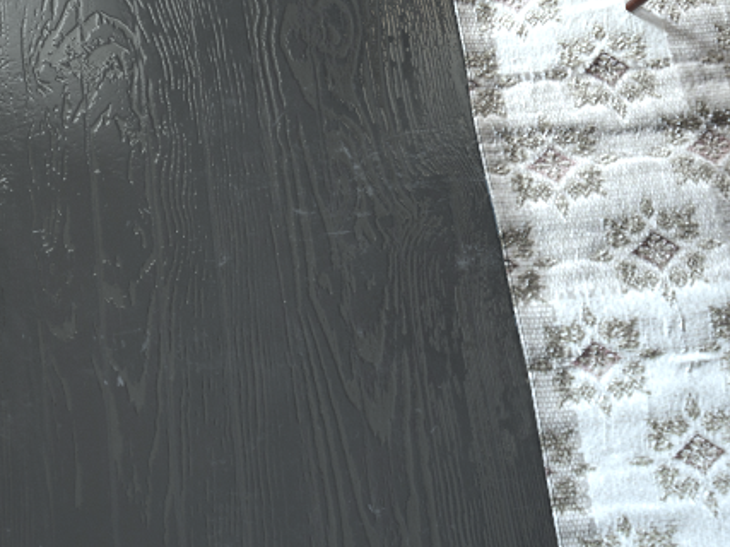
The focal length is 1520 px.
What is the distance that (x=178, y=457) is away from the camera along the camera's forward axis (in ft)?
5.83

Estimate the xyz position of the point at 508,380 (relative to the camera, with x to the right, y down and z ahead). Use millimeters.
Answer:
(170, 128, 1831)

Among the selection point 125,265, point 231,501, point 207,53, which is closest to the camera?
point 231,501

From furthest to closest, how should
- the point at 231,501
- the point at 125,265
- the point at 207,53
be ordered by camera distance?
the point at 207,53, the point at 125,265, the point at 231,501

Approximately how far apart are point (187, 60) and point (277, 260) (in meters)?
0.32

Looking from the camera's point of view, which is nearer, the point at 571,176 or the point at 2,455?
the point at 2,455

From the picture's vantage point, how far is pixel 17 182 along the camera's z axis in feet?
6.34

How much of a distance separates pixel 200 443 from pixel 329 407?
6.3 inches

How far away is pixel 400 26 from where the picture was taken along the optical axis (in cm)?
204

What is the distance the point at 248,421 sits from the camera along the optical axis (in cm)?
180

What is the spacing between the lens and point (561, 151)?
1.96 metres

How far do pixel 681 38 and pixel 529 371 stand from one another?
0.52 metres

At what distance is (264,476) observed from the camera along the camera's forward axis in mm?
1770

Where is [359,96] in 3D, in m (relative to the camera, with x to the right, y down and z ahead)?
(-0.01, -0.23, 2.00)

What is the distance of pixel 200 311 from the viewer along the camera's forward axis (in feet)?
6.10

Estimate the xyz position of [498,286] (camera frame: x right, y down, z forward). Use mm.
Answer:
(162, 16, 1884)

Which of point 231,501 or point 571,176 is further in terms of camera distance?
point 571,176

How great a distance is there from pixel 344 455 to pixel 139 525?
0.83ft

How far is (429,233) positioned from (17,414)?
0.56 m

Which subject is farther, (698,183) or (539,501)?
(698,183)

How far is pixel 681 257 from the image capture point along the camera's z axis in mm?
1899

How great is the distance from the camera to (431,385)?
1.83 m

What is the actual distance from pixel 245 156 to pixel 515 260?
1.21ft
